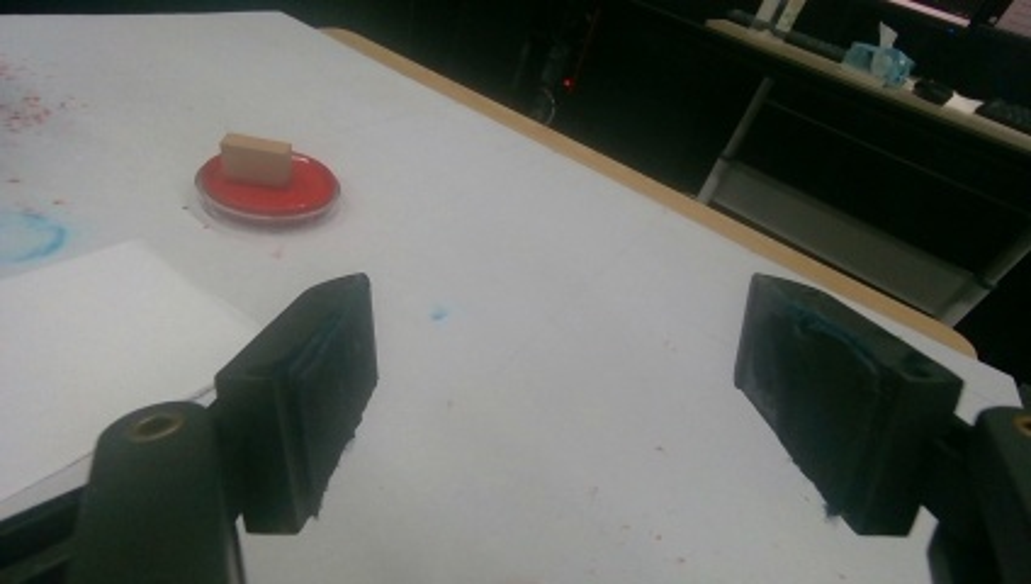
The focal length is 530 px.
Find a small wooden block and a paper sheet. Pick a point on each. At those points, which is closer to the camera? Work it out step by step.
Small wooden block: at (256, 156), depth ≈ 29.7 cm
Paper sheet: at (120, 339), depth ≈ 21.9 cm
Depths: 21.9 < 29.7
Closer: paper sheet
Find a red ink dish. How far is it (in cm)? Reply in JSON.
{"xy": [251, 203], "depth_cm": 29.3}
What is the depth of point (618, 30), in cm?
163.7
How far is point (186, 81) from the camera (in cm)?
42.1
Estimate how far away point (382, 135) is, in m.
0.437
